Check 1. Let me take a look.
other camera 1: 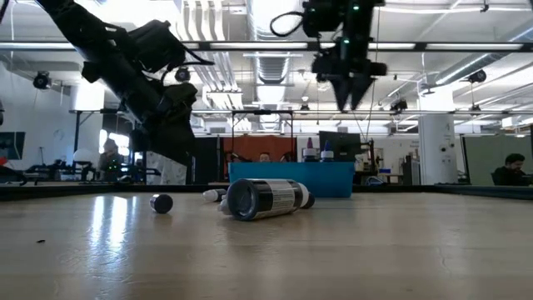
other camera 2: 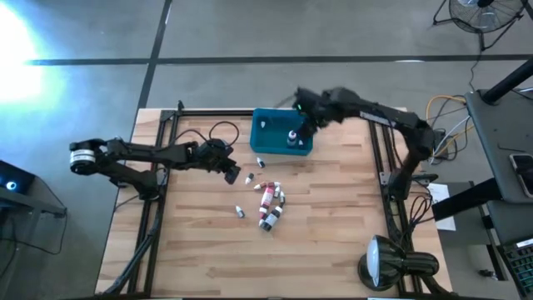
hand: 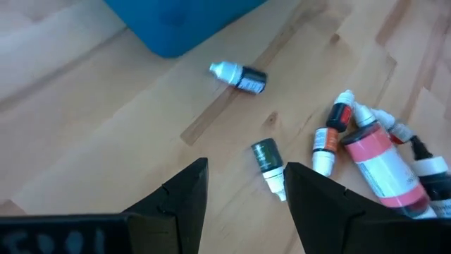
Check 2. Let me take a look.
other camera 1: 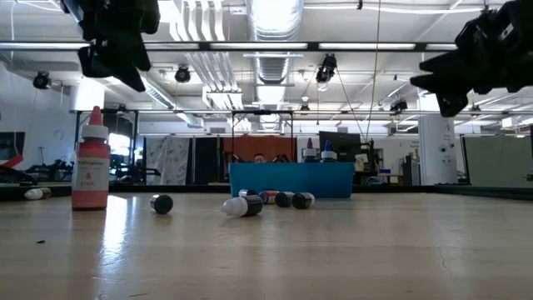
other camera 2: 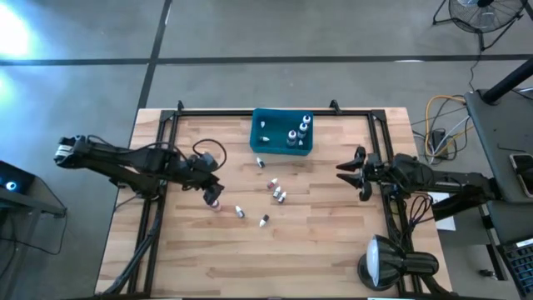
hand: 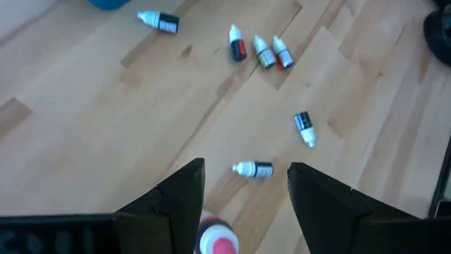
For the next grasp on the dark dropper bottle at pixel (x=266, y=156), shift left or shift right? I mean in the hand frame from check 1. Right.
